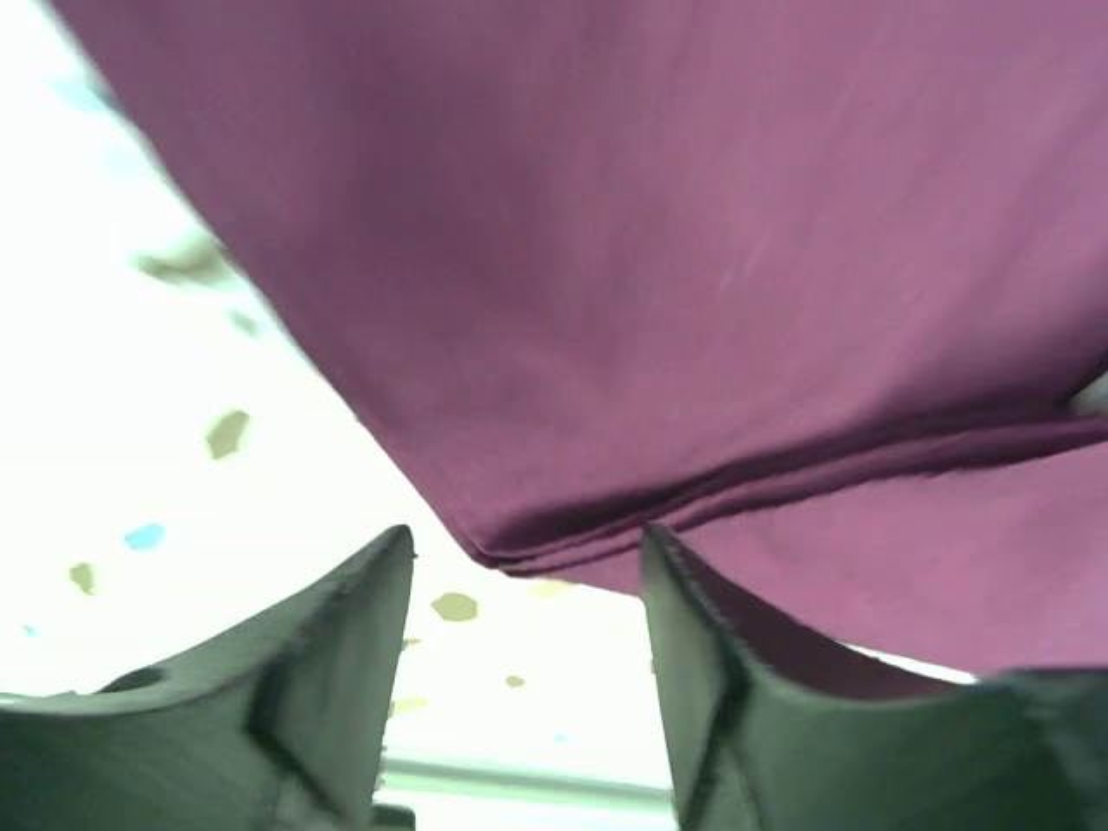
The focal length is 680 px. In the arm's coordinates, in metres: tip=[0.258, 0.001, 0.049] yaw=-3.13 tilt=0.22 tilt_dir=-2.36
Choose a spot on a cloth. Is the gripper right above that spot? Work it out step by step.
Cloth: pixel (740, 272)
Where the gripper would land: (511, 430)
Error right in the picture ≈ 0.055 m
Error up in the picture ≈ 0.040 m
Picture right, in the arm's axes = (cos(yaw), sin(yaw)) = (cos(-3.13), sin(-3.13)) = (-1.000, -0.012)
Picture up, in the arm's axes = (-sin(yaw), cos(yaw)) = (0.012, -1.000)
Move = error right × picture right + error up × picture up = 0.055 × (-1.000, -0.012) + 0.040 × (0.012, -1.000) = (-0.055, -0.041) m
Target = tip + move = (0.258, 0.001) + (-0.055, -0.041) = (0.203, -0.040) m
Length of the move = √((-0.055)² + (-0.041)²) = 0.069 m
Lined up (within 0.02 m)? 0.069 ≥ 0.02, so no
